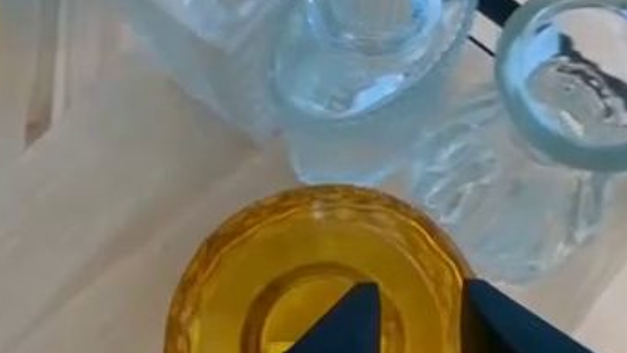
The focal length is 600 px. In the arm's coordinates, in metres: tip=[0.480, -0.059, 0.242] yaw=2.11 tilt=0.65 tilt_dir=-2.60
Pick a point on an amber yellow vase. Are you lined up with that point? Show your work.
Amber yellow vase: at (326, 238)
Going straight down, the gripper lands at: (417, 314)
Gap right in the image ≈ -0.019 m
Gap up in the image ≈ 0.016 m
Image right, in the arm's axes = (cos(yaw), sin(yaw)) = (cos(2.11), sin(2.11)) = (-0.513, 0.858)
Image up, in the arm's axes = (-sin(yaw), cos(yaw)) = (-0.858, -0.513)
Move = gap right × image right + gap up × image up = -0.019 × (-0.513, 0.858) + 0.016 × (-0.858, -0.513) = (-0.004, -0.025) m
Goal = tip + move = (0.480, -0.059) + (-0.004, -0.025) = (0.476, -0.084) m
Distance to move = √((-0.004)² + (-0.025)²) = 0.025 m
Lined up (within 0.02 m)? 0.025 ≥ 0.02, so no
